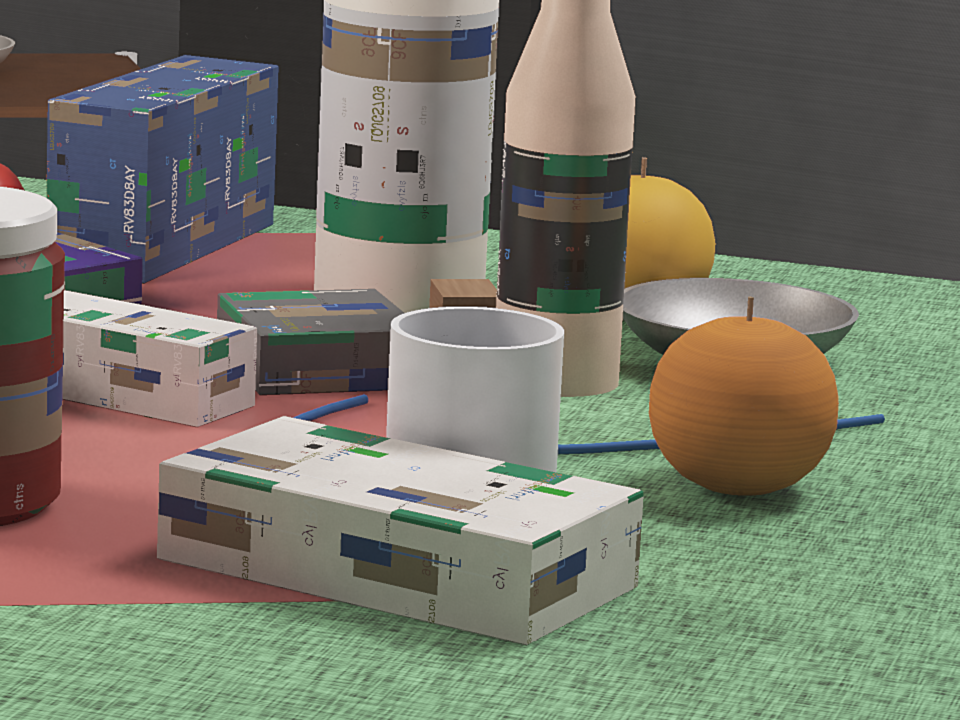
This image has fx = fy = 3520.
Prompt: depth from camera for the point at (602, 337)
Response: 164 cm

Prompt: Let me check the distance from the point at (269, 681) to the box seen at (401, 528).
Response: 10 cm

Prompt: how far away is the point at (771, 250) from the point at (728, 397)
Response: 287 cm

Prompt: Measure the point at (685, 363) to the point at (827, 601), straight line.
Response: 15 cm

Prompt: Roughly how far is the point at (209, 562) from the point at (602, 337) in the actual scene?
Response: 34 cm

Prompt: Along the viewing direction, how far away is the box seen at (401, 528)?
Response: 131 cm

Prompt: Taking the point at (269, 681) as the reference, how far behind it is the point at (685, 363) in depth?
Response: 23 cm

